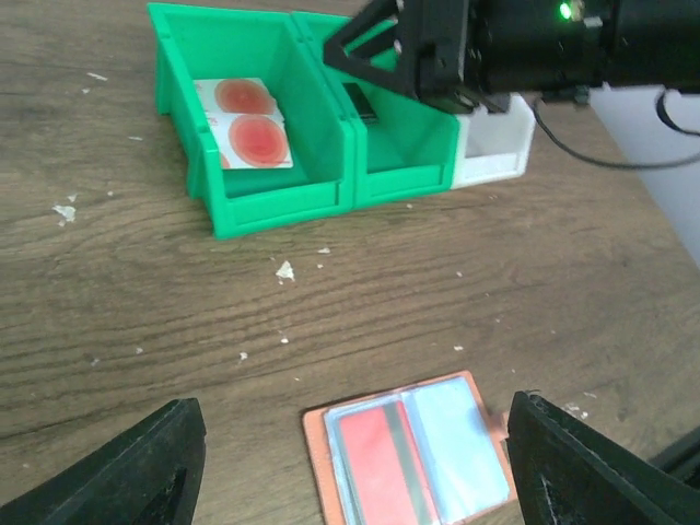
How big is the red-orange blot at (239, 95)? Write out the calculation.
Actual size ≈ 5.2 cm
Edges: (214, 94), (271, 97)
Size in pixels = √((271 − 214)² + (97 − 94)²) = 57 px
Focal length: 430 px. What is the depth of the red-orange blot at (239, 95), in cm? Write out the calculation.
Distance from the camera = focal length × actual size / size in pixels = 430 × 5.2 / 57 = 39.2 cm
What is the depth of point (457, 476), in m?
0.321
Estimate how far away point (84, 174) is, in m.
0.322
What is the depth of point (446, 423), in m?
0.338
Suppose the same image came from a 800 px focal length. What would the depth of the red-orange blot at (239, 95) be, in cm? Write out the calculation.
Distance from the camera = focal length × actual size / size in pixels = 800 × 5.2 / 57 = 73.0 cm
